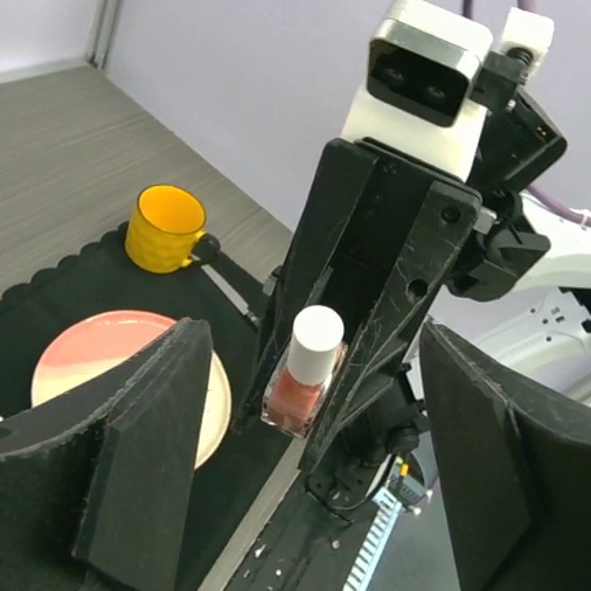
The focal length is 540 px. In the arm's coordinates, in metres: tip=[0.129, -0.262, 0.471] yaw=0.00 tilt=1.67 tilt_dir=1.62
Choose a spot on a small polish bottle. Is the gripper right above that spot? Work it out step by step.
Small polish bottle: at (315, 350)
Spot straight below the gripper: below the image
Offset right in the image ~ 0.007 m
Offset up in the image ~ 0.006 m
Image right, in the arm's axes = (cos(yaw), sin(yaw)) = (cos(0.00), sin(0.00)) = (1.000, 0.000)
Image up, in the arm's axes = (-sin(yaw), cos(yaw)) = (0.000, 1.000)
Move = offset right * image right + offset up * image up = 0.007 * (1.000, 0.000) + 0.006 * (0.000, 1.000) = (0.007, 0.006) m
New position = tip + move = (0.129, -0.262) + (0.007, 0.006) = (0.136, -0.256) m
Distance to move = sqrt(0.007**2 + 0.006**2) = 0.009 m
Lined up (within 0.02 m)? 0.009 < 0.02, so yes
